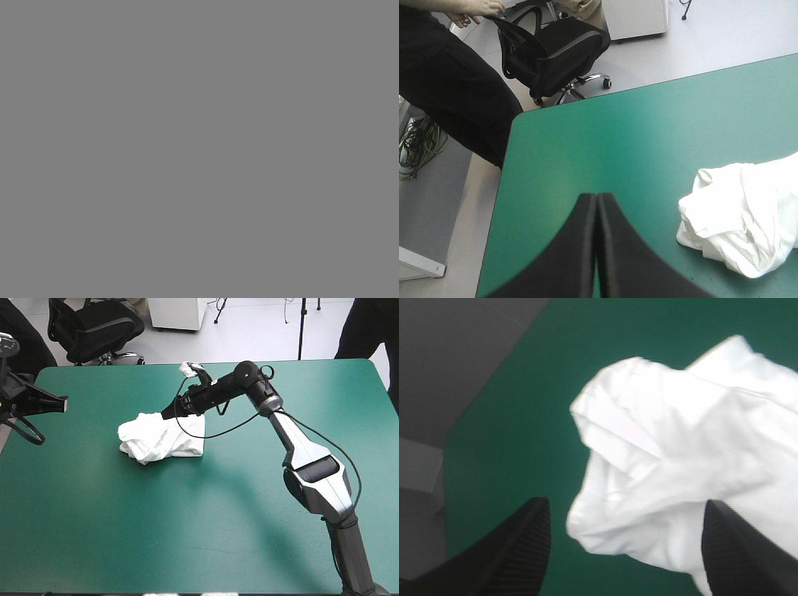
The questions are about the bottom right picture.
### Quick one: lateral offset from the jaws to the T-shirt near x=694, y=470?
3.9cm to the right

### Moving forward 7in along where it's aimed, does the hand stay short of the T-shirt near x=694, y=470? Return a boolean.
false

